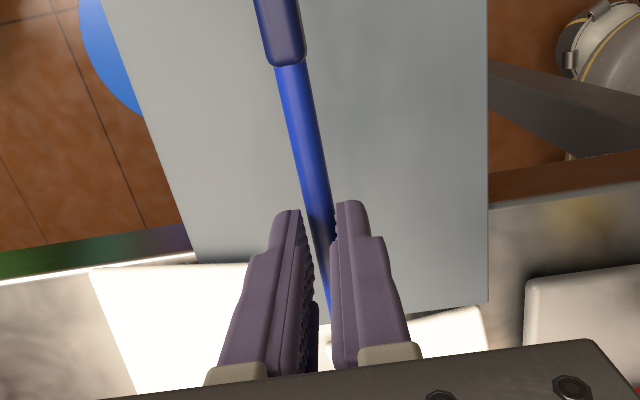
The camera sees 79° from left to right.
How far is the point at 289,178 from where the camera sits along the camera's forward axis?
0.220 meters

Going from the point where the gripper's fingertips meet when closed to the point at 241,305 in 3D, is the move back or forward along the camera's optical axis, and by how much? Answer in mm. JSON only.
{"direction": "back", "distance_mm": 53}

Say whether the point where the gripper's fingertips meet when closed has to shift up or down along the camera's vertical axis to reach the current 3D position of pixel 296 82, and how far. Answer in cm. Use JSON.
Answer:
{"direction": "up", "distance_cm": 5.2}

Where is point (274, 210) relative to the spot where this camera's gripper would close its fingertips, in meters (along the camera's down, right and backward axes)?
(-0.008, -0.028, -0.076)

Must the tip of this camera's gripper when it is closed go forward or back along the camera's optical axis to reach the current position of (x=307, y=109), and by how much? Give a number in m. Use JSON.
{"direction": "back", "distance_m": 0.023}

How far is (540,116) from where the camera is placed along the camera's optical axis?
579 mm

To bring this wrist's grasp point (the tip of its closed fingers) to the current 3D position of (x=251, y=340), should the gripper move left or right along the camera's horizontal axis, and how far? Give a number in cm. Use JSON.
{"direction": "left", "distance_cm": 1.7}

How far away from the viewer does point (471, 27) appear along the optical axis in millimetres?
186

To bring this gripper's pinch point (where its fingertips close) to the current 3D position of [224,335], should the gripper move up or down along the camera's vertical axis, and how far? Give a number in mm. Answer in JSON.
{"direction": "down", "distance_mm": 76}

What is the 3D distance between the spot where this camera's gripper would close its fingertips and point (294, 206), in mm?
77

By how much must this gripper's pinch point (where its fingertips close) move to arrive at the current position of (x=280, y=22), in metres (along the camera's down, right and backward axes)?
(-0.067, -0.014, 0.036)

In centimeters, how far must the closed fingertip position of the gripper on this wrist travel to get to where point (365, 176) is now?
7.6

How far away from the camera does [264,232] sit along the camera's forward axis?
23.5cm

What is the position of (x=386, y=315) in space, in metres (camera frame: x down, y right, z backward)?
(0.026, 0.015, -0.087)

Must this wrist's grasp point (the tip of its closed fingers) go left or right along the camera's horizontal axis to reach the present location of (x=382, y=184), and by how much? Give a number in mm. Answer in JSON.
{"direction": "right", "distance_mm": 34}

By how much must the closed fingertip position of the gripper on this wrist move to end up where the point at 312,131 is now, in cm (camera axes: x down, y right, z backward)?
(-3.8, -0.4, 1.9)

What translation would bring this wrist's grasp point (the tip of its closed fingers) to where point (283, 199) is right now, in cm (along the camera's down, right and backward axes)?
(-1.5, -2.3, -7.3)

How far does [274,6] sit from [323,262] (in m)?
0.093
